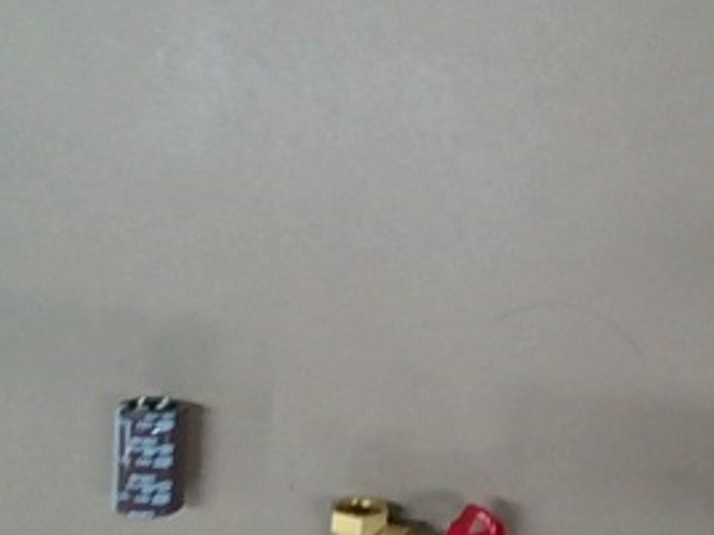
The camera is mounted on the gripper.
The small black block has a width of 29 mm.
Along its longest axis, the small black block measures 51 mm.
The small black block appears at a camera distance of 434 mm.
